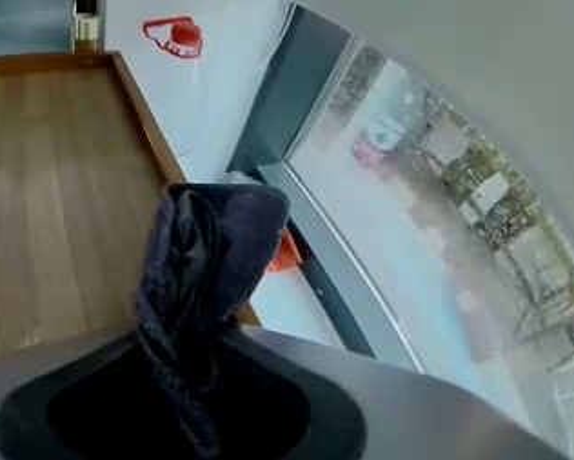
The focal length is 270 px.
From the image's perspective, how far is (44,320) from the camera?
9.1 cm

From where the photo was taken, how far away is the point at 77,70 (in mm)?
176

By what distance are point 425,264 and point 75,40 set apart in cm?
68.9

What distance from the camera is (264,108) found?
42.8cm

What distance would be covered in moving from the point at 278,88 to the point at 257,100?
44 millimetres

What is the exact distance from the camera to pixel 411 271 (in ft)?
1.887

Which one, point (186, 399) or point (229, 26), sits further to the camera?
point (229, 26)

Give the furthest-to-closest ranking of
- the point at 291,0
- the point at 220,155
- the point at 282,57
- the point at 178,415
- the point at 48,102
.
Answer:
the point at 220,155 → the point at 282,57 → the point at 291,0 → the point at 48,102 → the point at 178,415

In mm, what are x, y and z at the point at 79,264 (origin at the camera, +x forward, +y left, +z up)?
(112, 103, -21)

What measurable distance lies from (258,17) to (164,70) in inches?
5.88

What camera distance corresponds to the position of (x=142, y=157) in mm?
166

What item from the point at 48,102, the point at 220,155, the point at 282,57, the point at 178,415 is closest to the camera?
the point at 178,415

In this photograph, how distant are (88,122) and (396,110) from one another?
566mm

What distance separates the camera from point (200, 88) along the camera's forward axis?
0.345 metres

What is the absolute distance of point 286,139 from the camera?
0.533 m

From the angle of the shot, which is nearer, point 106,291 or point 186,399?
point 186,399

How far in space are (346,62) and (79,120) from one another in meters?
0.437

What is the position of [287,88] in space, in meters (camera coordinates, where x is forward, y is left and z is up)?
(0.417, -0.012, 0.227)

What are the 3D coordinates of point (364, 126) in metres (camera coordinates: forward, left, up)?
(0.614, -0.182, 0.226)

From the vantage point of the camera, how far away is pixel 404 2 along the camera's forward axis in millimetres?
200

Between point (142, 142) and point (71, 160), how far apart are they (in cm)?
5.3

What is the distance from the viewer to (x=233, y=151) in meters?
0.507

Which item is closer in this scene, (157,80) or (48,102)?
(48,102)
